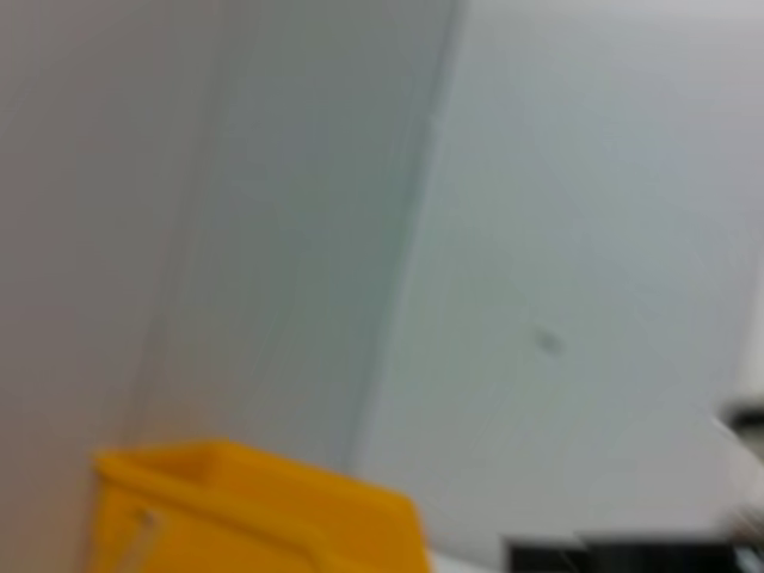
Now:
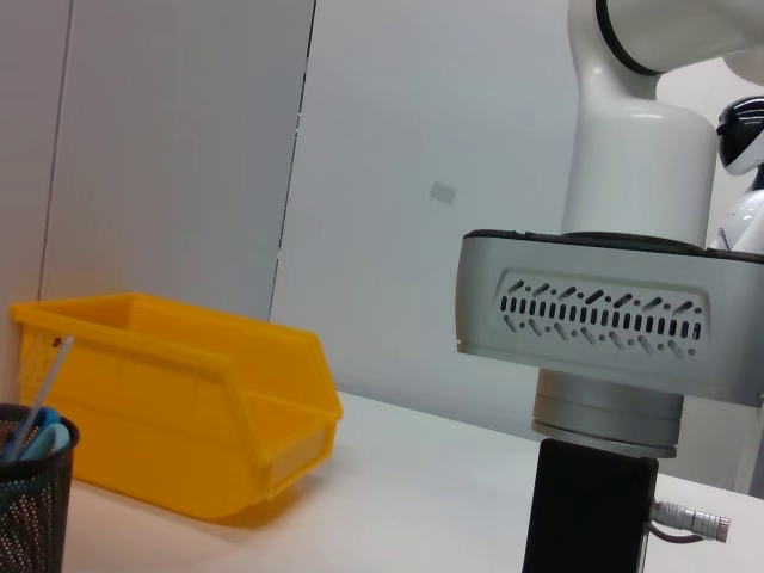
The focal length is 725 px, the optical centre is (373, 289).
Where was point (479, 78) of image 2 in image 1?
[665, 281]
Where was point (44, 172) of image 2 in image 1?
[222, 371]
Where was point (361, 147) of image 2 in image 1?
[530, 347]
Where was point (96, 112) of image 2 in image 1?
[277, 311]
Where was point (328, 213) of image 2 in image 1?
[492, 414]
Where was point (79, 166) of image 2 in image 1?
[255, 365]
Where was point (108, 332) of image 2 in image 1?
[266, 555]
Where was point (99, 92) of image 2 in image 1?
[283, 292]
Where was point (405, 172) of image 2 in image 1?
[580, 376]
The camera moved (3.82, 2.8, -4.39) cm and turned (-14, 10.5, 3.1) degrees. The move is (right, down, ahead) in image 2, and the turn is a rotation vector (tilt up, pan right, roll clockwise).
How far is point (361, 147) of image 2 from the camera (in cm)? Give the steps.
In image 1: (530, 347)
Lens distortion: small
Without the rotation = (530, 347) rotated by (14, -10.5, -3.1) degrees = (393, 164)
Disparity in x = 393 - 361 = 32 px
Pixels from centre = 393 - 373 = 20 px
Depth = (focal length * move right - pixels from centre * move ahead) / disparity = (725 * 3.82 - 20 * (-4.39)) / 32 = (2769.5 - (-87.8)) / 32 = 2857.3 / 32 = 89.3 cm
